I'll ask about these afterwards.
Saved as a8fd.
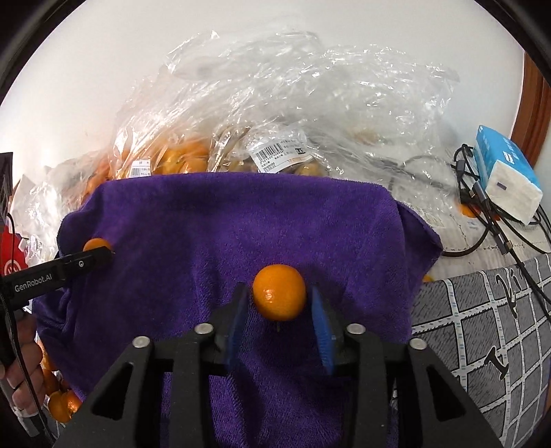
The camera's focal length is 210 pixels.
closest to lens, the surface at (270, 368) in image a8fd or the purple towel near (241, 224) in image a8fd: The surface at (270, 368) in image a8fd
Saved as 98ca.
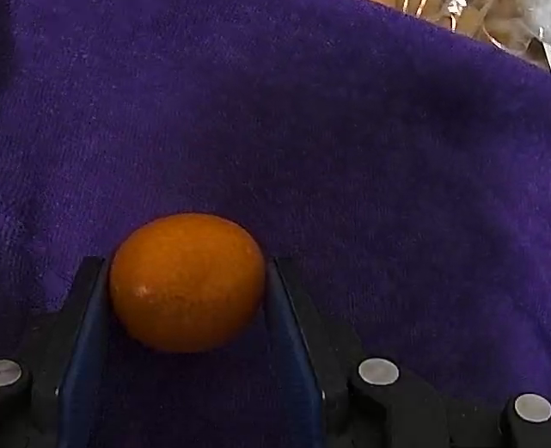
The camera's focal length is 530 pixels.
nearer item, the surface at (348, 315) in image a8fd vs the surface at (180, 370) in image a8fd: The surface at (180, 370) in image a8fd
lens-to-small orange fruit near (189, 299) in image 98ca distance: 11 centimeters
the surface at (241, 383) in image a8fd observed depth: 10 centimeters
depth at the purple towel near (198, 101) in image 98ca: 15 centimeters
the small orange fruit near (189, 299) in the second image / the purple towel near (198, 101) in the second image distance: 7 centimeters
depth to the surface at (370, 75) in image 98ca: 17 centimeters
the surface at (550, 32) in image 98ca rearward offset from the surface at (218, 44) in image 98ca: 5 centimeters
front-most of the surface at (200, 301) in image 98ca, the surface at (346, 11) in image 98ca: The surface at (200, 301) in image 98ca
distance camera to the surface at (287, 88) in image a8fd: 18 centimeters
